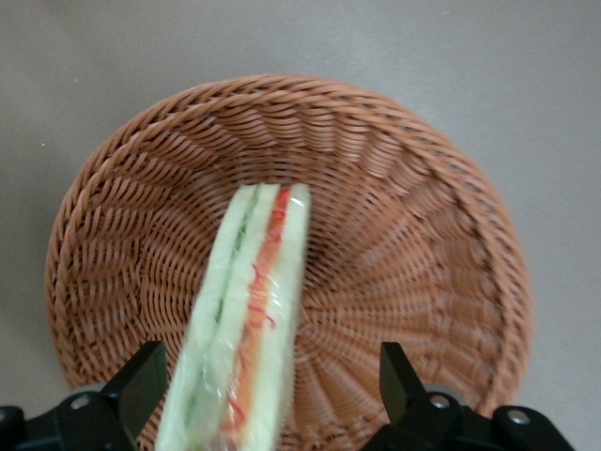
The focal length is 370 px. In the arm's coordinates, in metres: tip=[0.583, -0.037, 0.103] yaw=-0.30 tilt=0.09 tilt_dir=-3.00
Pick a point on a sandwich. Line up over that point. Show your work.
Sandwich: at (246, 319)
Where the gripper would land: (279, 335)
Offset right in the picture ≈ -0.017 m
Offset up in the picture ≈ 0.006 m
Picture right, in the arm's axes = (cos(yaw), sin(yaw)) = (cos(-0.30), sin(-0.30)) = (0.955, -0.296)
Picture up, in the arm's axes = (-sin(yaw), cos(yaw)) = (0.296, 0.955)
Move = offset right × picture right + offset up × picture up = -0.017 × (0.955, -0.296) + 0.006 × (0.296, 0.955) = (-0.014, 0.011) m
New position = tip + move = (0.583, -0.037) + (-0.014, 0.011) = (0.569, -0.026) m
Distance to move = √((-0.014)² + 0.011²) = 0.018 m
Lined up before the move (within 0.02 m)? 0.018 < 0.02, so yes
